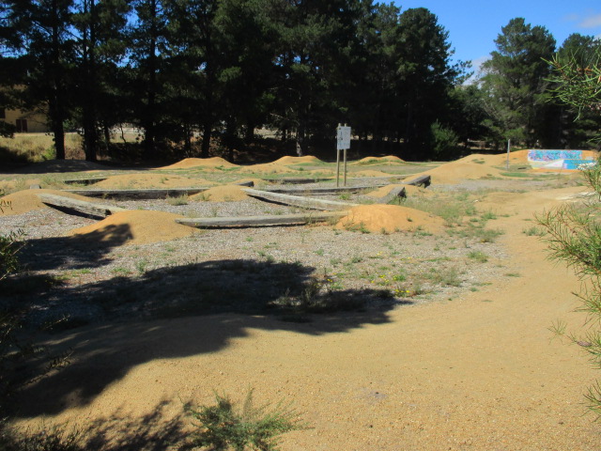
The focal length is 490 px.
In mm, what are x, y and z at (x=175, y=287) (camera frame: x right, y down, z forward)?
(-1858, 926, 7211)

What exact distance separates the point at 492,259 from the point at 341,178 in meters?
14.4

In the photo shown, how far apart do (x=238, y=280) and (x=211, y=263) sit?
3.65ft

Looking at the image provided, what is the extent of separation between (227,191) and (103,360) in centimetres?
1215

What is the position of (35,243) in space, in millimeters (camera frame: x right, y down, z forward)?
(-5461, 377, 10016)

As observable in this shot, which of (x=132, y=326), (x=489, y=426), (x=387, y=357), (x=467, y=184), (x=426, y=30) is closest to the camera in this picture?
(x=489, y=426)

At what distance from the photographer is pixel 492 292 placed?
23.8ft

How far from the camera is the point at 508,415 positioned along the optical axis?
343cm

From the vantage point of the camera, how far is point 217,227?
38.3ft

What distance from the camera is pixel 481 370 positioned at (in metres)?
4.29

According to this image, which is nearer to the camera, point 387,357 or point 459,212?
point 387,357

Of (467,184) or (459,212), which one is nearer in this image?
(459,212)

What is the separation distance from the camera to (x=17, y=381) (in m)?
3.93

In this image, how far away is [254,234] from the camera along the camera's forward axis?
11227 mm

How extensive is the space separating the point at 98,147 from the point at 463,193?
29.1 m

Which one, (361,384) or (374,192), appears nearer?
(361,384)

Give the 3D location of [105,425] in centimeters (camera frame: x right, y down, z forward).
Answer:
(-139, 142, 347)

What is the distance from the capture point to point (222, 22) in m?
35.2

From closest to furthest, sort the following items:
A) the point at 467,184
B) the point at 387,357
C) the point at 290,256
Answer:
1. the point at 387,357
2. the point at 290,256
3. the point at 467,184

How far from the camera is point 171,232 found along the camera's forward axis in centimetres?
1056

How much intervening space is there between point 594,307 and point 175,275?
6.33 meters

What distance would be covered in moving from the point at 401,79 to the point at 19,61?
3191 centimetres

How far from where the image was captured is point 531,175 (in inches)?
1093
